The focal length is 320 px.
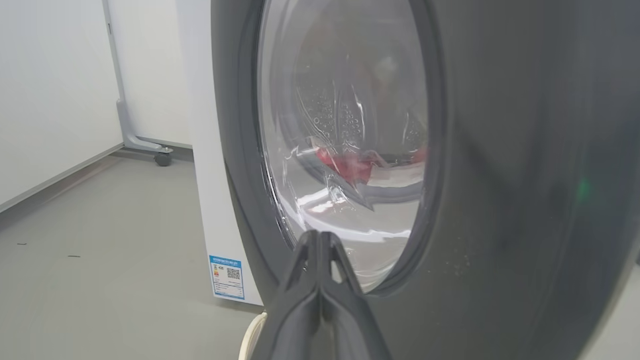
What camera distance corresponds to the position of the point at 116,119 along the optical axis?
1.131 meters

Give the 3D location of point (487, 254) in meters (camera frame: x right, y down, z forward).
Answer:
(0.057, 0.025, 0.109)

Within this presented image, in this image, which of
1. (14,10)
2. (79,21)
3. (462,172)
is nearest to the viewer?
(462,172)

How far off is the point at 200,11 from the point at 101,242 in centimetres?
66.0

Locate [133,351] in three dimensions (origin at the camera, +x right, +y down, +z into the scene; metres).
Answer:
(-0.332, 0.304, 0.544)

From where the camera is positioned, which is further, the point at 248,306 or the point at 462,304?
the point at 248,306

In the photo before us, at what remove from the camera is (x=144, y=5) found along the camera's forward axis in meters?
0.978

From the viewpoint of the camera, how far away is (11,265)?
0.683 meters

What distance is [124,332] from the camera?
573 mm

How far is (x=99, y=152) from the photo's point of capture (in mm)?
1079

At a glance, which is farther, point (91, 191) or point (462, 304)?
point (91, 191)

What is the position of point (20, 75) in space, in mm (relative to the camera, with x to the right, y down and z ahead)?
(-744, -261, 785)

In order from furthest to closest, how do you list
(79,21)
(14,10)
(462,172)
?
(79,21) > (14,10) > (462,172)

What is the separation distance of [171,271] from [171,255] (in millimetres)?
56

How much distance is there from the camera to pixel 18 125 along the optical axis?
79.8 cm

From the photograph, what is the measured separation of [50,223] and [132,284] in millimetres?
362

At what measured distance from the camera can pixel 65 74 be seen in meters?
0.907

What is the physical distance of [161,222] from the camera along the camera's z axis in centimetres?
88.7

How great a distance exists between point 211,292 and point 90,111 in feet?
2.457

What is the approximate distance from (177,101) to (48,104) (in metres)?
0.360

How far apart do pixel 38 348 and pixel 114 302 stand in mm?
140

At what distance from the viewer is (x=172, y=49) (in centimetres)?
102.9

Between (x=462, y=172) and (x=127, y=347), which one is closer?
(x=462, y=172)
